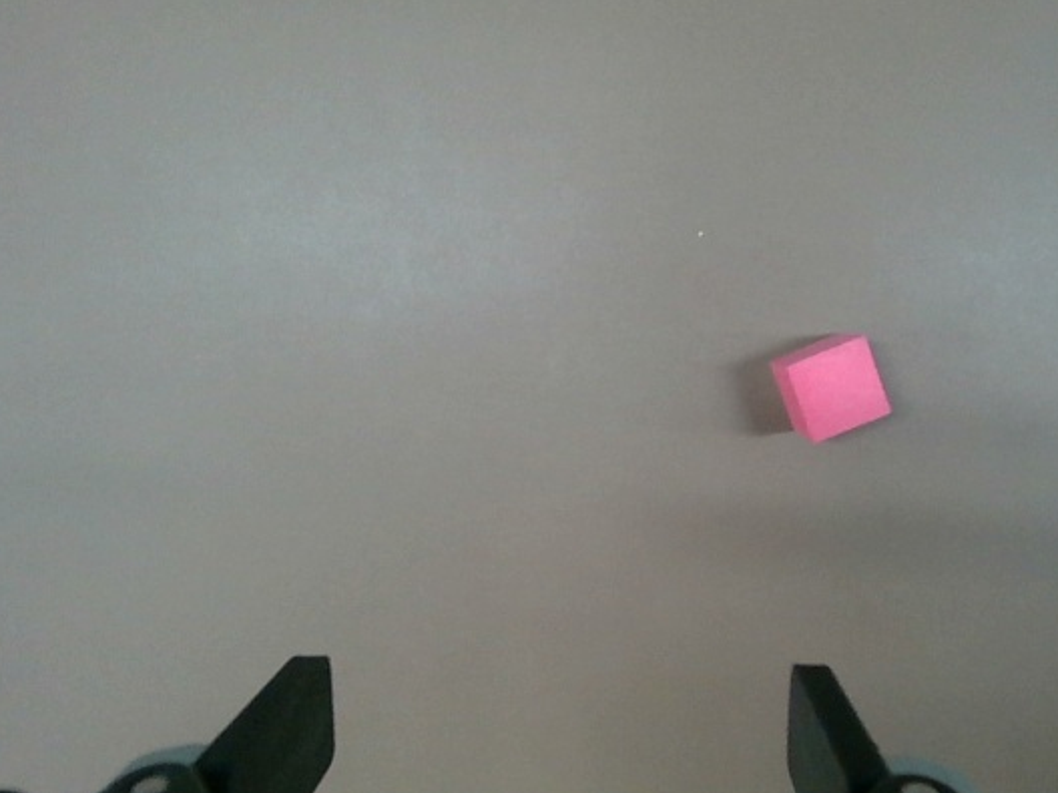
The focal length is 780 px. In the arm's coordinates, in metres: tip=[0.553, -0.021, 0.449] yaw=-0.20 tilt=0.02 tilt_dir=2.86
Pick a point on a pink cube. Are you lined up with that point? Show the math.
Pink cube: at (830, 380)
Going straight down, the gripper lands at: (610, 443)
Offset right in the picture ≈ 0.157 m
Offset up in the picture ≈ 0.049 m
Picture right, in the arm's axes = (cos(yaw), sin(yaw)) = (cos(-0.20), sin(-0.20)) = (0.980, -0.199)
Picture up, in the arm's axes = (-sin(yaw), cos(yaw)) = (0.199, 0.980)
Move = offset right × picture right + offset up × picture up = 0.157 × (0.980, -0.199) + 0.049 × (0.199, 0.980) = (0.164, 0.017) m
Target = tip + move = (0.553, -0.021) + (0.164, 0.017) = (0.717, -0.004) m
Distance to move = √(0.164² + 0.017²) = 0.165 m
Lined up (within 0.02 m)? 0.165 ≥ 0.02, so no
